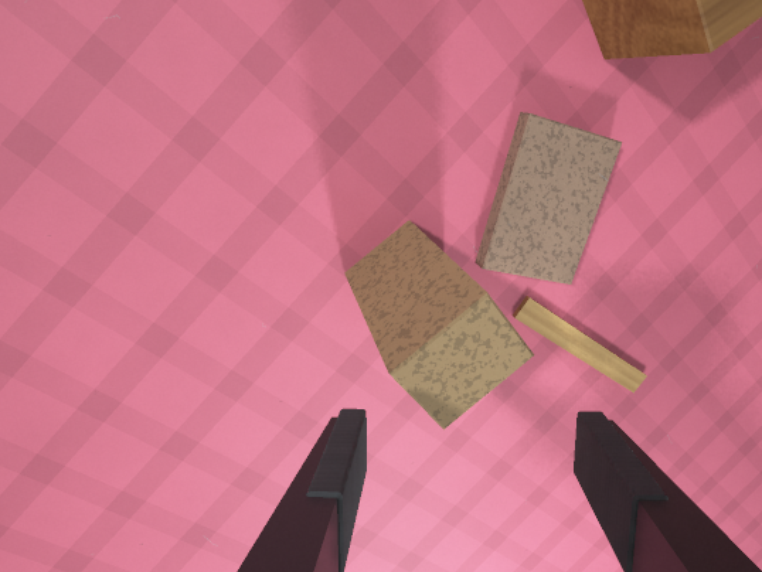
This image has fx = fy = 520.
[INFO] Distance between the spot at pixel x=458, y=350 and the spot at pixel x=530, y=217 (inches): 4.0 inches
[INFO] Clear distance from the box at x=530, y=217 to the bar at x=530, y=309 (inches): 0.5 inches
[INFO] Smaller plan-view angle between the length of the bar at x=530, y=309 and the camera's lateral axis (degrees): 34°
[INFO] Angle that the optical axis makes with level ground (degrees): 66°
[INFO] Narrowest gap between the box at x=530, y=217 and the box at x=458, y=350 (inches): 0.6 inches
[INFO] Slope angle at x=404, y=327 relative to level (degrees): 90°
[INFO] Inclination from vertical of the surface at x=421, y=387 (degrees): 90°
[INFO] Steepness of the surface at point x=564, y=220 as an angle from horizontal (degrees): 0°
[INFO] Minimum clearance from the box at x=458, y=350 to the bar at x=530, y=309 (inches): 1.9 inches
